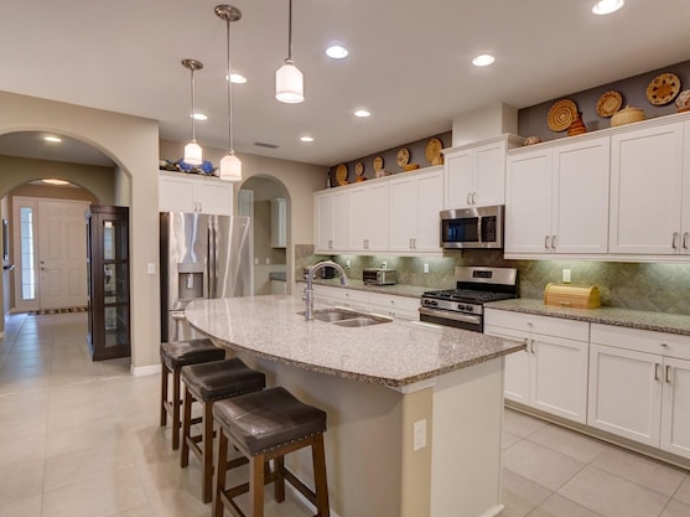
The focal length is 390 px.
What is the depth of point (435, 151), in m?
4.71
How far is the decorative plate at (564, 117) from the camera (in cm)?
351.2
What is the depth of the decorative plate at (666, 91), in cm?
293.2
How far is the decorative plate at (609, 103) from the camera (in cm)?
322.9
